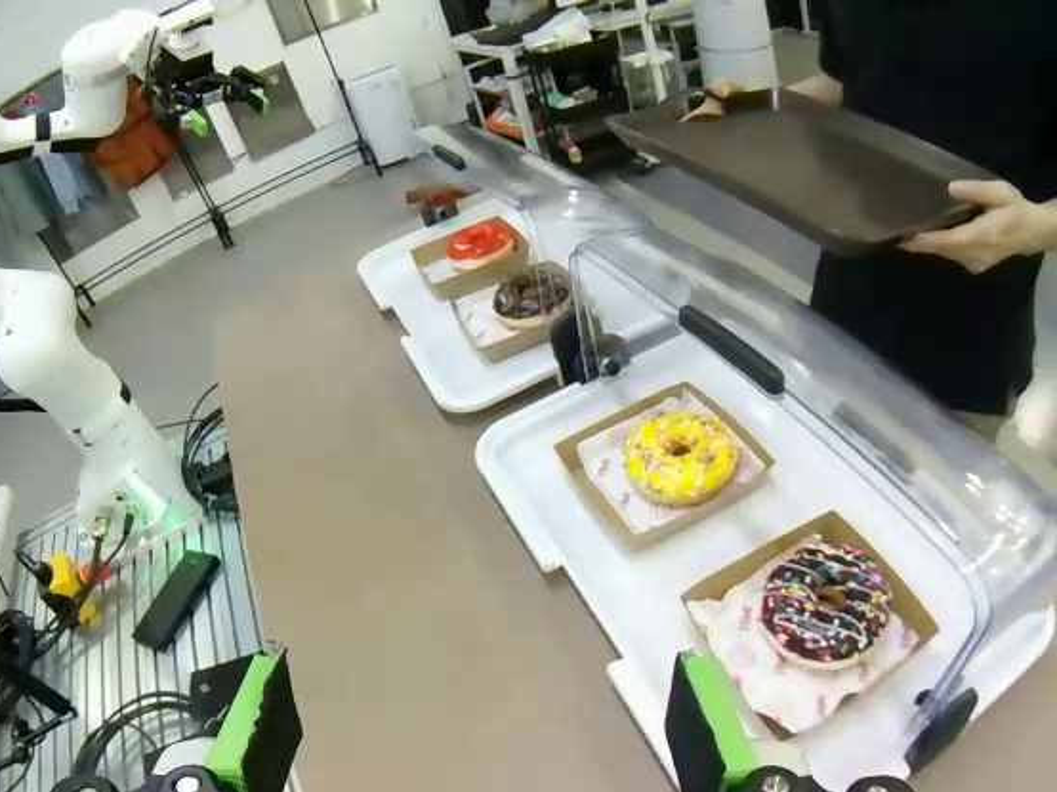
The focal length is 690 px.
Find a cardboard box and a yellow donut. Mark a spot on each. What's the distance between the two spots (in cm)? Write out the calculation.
Cardboard box: at (634, 539), depth ~ 53.1 cm
Yellow donut: at (682, 457), depth ~ 54.8 cm
Difference in the image plane ~ 7.9 cm
Depth difference = 54.8 - 53.1 = 1.7 cm
Distance = sqrt(difference in the image plane**2 + depth difference**2) = sqrt(7.9**2 + 1.7**2) = 8.1 cm
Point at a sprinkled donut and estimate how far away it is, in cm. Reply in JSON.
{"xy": [825, 611], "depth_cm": 40.7}
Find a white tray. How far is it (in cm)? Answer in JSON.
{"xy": [630, 590], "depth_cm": 51.2}
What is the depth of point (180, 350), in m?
2.967
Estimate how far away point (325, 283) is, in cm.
106.1
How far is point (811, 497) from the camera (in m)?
0.517
